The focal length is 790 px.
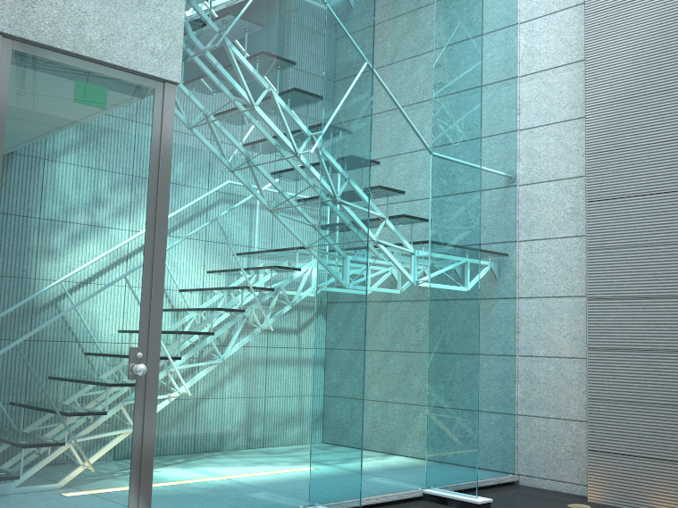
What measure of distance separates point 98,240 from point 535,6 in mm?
3778

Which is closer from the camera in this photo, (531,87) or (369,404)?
(369,404)

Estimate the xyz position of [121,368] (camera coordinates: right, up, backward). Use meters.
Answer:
(-0.95, -0.50, -3.47)

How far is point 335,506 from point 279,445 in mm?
418

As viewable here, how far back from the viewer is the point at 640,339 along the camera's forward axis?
15.5 ft

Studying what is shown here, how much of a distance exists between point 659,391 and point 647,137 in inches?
59.7

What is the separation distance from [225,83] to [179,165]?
1.70 feet

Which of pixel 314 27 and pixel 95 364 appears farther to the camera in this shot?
pixel 314 27

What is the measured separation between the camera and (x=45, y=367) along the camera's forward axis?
10.6 ft

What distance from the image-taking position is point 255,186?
4.04m

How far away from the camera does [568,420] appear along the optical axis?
5193mm

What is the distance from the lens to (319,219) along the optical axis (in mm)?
4322

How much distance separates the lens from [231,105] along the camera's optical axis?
3965 millimetres

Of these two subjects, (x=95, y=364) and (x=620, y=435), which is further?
(x=620, y=435)

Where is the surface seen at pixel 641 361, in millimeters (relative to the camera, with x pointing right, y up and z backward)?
(1793, -635, -4691)

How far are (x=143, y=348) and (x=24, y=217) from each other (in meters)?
0.77

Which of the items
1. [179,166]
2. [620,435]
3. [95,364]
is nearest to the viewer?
[95,364]

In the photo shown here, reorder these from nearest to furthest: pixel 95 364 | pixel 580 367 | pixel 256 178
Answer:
pixel 95 364 < pixel 256 178 < pixel 580 367

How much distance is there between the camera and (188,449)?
3678mm

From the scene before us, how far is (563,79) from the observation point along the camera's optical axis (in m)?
5.49

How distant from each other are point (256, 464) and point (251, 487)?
0.11 metres

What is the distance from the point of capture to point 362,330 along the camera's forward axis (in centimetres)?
400

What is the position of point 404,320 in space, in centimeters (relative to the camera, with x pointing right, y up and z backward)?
(39, -40, -475)
